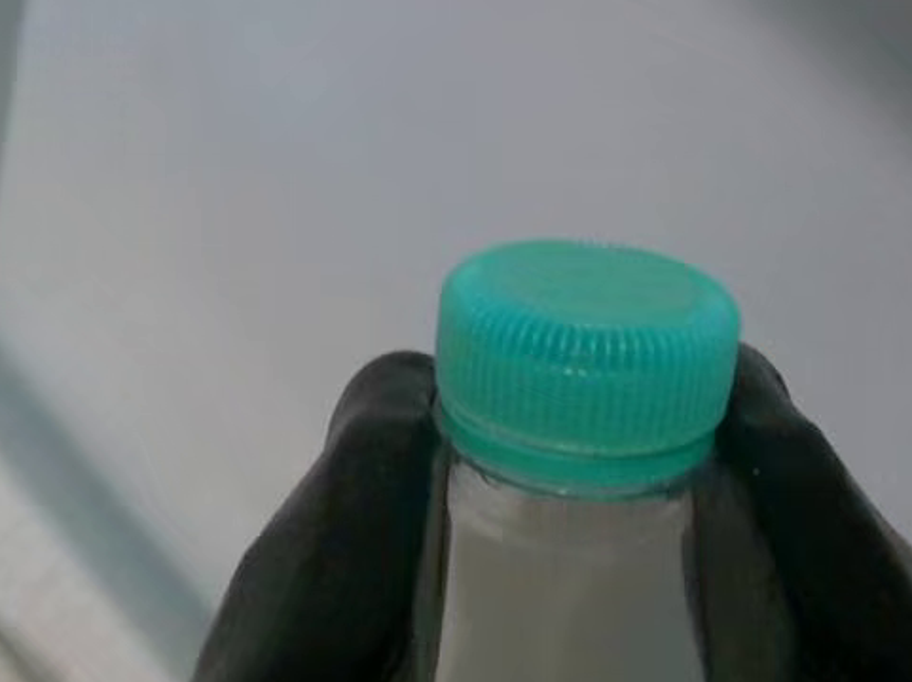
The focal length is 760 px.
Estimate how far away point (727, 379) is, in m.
0.075
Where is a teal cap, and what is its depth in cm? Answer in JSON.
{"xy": [584, 355], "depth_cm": 6.7}
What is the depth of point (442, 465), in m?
0.070
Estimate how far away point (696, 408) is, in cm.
7.2
